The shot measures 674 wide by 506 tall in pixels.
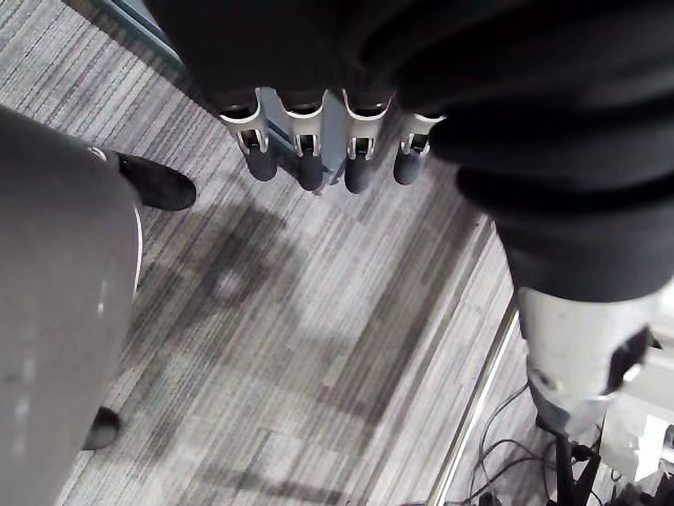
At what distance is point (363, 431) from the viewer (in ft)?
2.378

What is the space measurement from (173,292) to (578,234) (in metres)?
0.584

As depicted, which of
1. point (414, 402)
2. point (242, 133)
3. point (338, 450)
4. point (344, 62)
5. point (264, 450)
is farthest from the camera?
point (414, 402)

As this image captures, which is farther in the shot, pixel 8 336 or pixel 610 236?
pixel 8 336

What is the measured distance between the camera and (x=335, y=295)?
662 millimetres

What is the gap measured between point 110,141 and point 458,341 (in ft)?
2.667

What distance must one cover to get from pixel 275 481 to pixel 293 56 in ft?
2.509

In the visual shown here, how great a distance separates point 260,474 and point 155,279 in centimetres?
42.8

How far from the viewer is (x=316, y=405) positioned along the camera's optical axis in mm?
669

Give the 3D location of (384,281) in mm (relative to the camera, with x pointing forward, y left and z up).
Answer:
(708, -84, -44)

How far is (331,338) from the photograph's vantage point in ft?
2.192

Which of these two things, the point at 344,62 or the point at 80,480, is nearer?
the point at 344,62

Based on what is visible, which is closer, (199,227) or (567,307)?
(567,307)

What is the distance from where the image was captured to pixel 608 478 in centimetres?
110.1

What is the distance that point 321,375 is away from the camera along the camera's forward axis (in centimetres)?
66.7

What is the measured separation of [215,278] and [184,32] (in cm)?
53.7

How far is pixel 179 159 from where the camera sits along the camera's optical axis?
51.1 centimetres

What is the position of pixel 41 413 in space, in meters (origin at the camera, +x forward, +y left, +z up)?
(0.156, 0.151, -0.075)

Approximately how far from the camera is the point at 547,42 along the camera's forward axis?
4.6 cm

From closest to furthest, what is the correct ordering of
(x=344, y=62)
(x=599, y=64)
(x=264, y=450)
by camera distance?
(x=599, y=64), (x=344, y=62), (x=264, y=450)

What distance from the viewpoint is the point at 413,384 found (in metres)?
0.770

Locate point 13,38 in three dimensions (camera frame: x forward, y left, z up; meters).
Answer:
(0.417, 0.452, 0.302)

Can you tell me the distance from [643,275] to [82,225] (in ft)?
0.737
